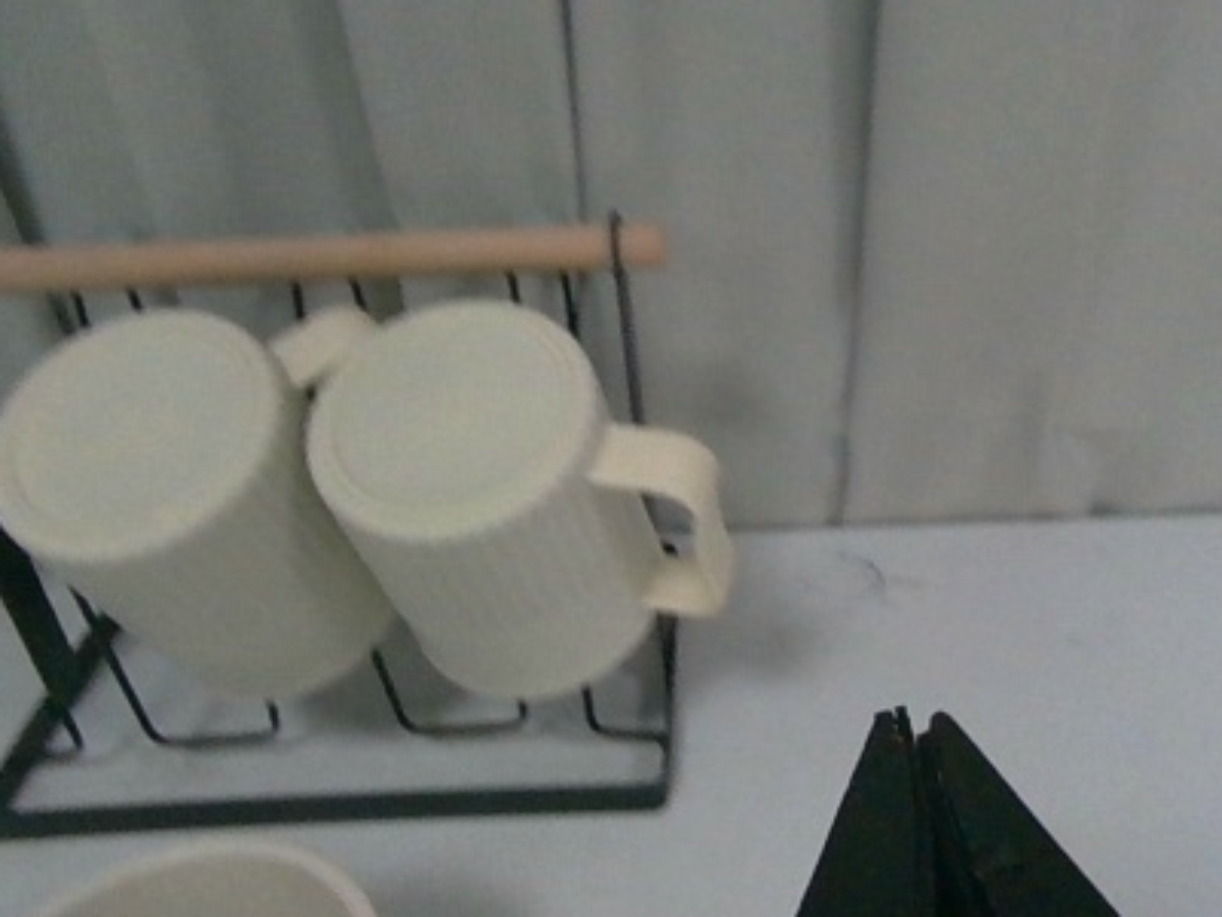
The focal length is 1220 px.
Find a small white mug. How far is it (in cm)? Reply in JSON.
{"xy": [468, 456], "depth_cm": 29.9}
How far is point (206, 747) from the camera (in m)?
0.42
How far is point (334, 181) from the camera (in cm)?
40.9
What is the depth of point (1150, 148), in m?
0.41
